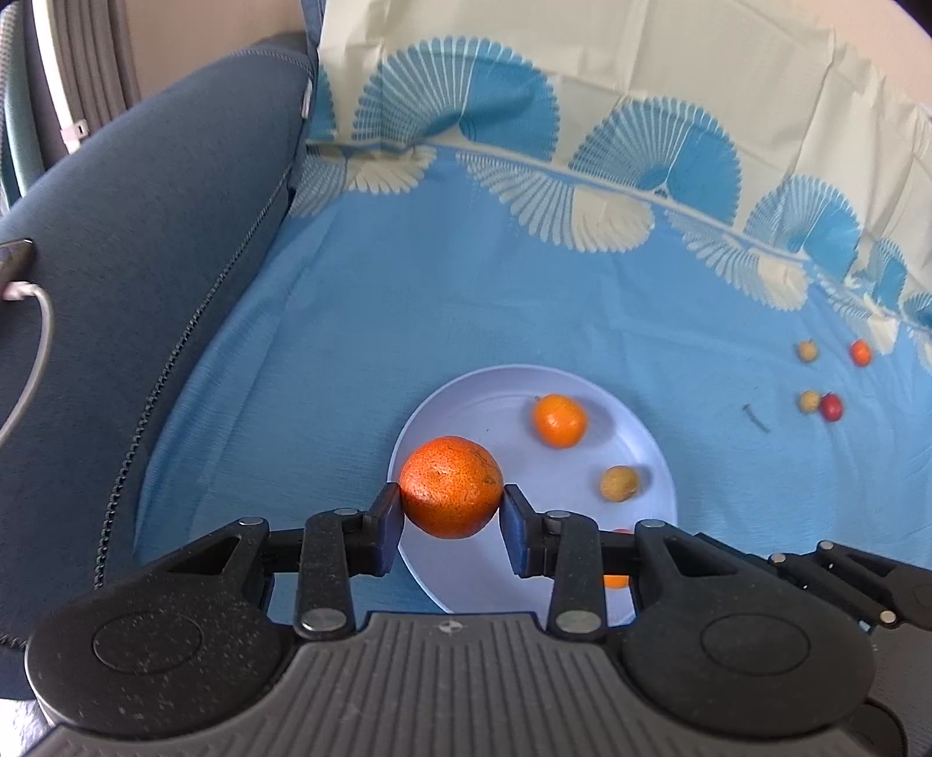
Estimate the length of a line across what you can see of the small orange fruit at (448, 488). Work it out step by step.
Real size ≈ 3.3 cm
Edge pixels: (418, 526), (482, 447)
Size in pixels = √((482 − 418)² + (526 − 447)²) = 102 px
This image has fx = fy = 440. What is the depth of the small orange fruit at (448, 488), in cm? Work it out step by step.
Depth = focal length × real size / size in pixels = 440 × 3.3 / 102 = 14.2 cm
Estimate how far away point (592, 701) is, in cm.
4.3
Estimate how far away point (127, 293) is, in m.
0.204
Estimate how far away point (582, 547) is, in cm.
8.4
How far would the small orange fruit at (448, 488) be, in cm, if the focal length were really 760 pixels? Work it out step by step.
Depth = focal length × real size / size in pixels = 760 × 3.3 / 102 = 24.6 cm
